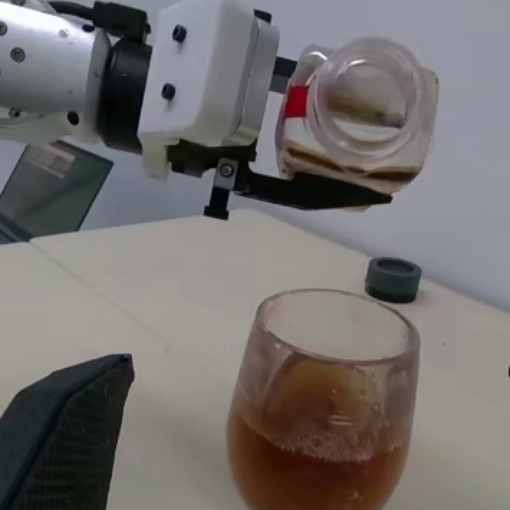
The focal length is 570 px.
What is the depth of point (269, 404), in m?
0.187
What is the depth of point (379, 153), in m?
0.190
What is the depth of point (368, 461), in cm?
18.4
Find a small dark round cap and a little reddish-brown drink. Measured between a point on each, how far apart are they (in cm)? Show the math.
Small dark round cap: pixel (392, 279), depth: about 63.6 cm
Little reddish-brown drink: pixel (316, 451), depth: about 18.2 cm
Difference across the image: about 15.2 cm
Depth difference = 63.6 - 18.2 = 45.4 cm
Straight-line distance = sqrt(difference across the image^2 + depth difference^2) = sqrt(15.2^2 + 45.4^2) = 47.9 cm
